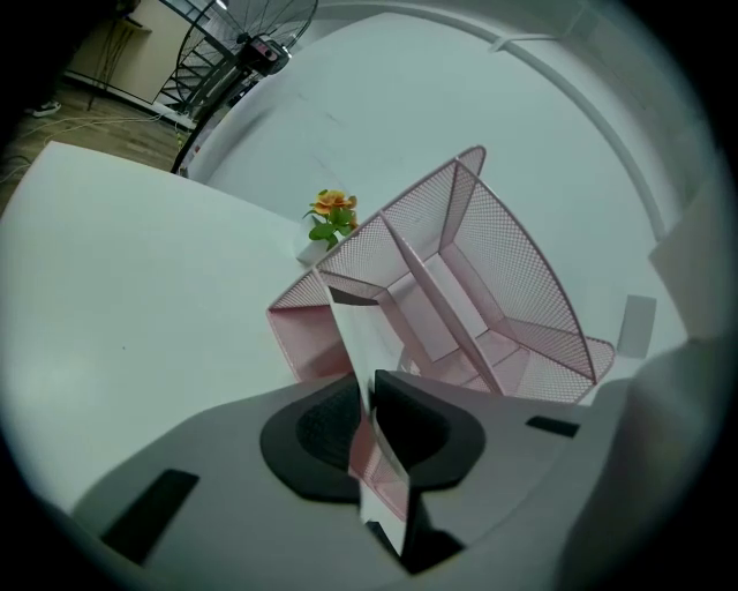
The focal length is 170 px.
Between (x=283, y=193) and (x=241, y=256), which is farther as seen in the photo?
(x=283, y=193)

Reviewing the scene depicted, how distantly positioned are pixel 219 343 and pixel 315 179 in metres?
0.601

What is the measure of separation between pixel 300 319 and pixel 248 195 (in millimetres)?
747

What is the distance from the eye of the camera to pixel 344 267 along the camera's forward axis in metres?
0.186

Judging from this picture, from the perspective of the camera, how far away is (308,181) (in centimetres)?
53.4

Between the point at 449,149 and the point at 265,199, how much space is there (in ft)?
2.229

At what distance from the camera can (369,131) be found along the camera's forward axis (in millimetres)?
467

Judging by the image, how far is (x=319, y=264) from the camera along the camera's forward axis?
0.495ft

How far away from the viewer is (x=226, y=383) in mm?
104

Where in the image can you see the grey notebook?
(363, 341)

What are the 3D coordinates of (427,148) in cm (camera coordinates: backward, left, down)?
(-42.8, -18.2, -44.6)

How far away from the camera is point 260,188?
592mm

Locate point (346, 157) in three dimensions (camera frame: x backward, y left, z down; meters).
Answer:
(-0.494, 0.072, -0.455)

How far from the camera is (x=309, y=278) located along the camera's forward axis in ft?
0.524

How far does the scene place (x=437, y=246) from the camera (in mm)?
355

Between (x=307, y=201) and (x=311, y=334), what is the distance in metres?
0.508

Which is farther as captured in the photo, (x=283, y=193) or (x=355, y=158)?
(x=283, y=193)

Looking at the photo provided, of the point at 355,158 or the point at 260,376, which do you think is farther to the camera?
the point at 355,158

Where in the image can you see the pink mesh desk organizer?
[496, 255]
